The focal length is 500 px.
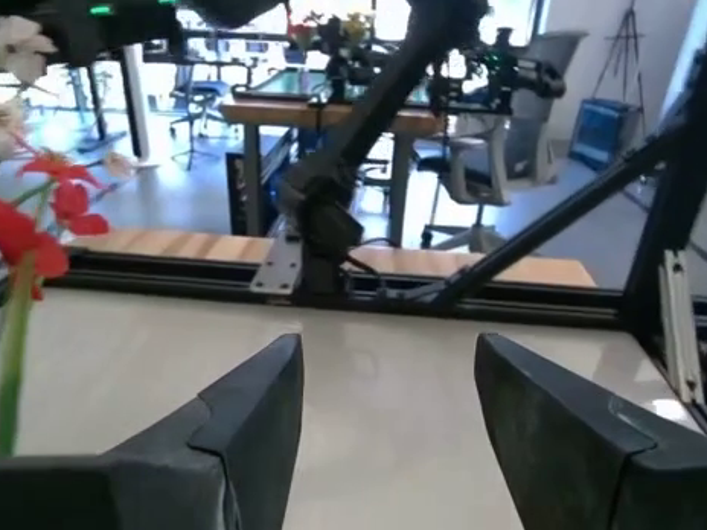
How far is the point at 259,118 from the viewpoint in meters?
1.730

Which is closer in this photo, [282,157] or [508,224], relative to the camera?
[282,157]

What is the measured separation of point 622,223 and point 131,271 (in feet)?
10.749

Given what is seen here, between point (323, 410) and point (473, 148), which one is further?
point (473, 148)

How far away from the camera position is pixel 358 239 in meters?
0.541

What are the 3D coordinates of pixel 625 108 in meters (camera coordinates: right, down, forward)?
(2.004, -1.152, 3.668)

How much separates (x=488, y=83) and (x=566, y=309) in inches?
59.43

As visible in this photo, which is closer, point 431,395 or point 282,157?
point 431,395

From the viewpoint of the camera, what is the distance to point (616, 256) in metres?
2.721

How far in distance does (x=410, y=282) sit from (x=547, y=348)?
0.572 feet

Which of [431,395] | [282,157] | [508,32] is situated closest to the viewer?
[431,395]

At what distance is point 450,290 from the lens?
1.896 feet

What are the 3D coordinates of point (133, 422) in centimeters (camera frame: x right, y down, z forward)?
(-18.7, 13.4, 41.2)

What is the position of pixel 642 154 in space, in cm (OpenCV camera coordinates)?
(28.3, -10.8, 48.8)

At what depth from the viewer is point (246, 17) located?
404 millimetres

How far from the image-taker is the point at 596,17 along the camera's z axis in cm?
362.5

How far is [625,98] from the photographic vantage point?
3.833 metres

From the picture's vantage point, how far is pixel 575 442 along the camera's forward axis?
0.068m

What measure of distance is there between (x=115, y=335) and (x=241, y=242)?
25.0cm

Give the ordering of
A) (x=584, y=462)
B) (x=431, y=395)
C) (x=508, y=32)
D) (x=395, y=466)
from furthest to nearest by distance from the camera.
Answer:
(x=508, y=32) → (x=431, y=395) → (x=395, y=466) → (x=584, y=462)

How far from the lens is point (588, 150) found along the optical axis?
3.865 metres

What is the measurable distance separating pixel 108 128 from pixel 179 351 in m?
3.901

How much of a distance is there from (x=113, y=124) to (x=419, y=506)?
415.1 cm
